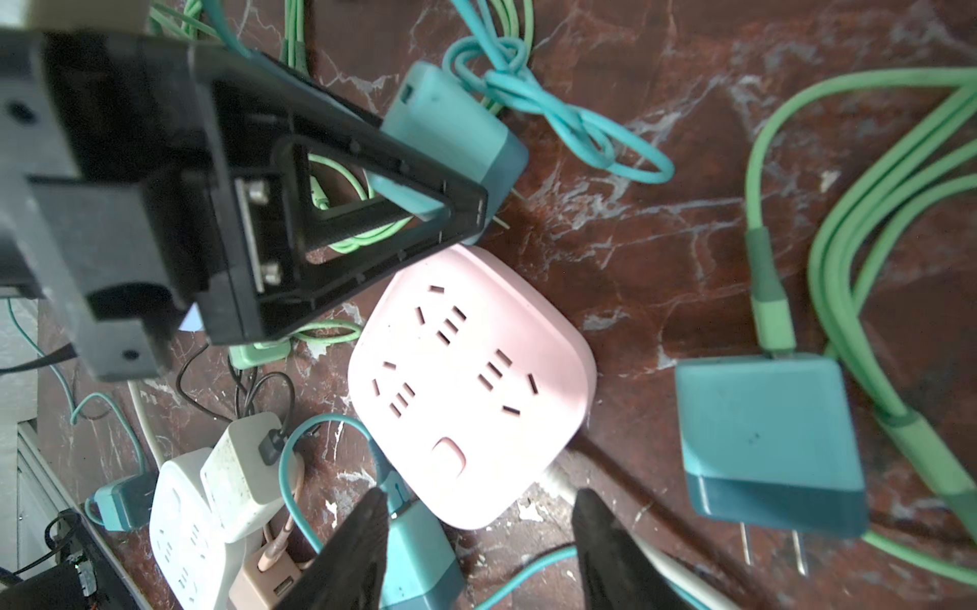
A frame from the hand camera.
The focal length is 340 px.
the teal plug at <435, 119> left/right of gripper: left
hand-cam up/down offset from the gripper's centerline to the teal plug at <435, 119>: 8.8 cm up
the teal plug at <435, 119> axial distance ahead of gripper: 7.3 cm
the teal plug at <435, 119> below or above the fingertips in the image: above
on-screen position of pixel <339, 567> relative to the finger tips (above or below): below
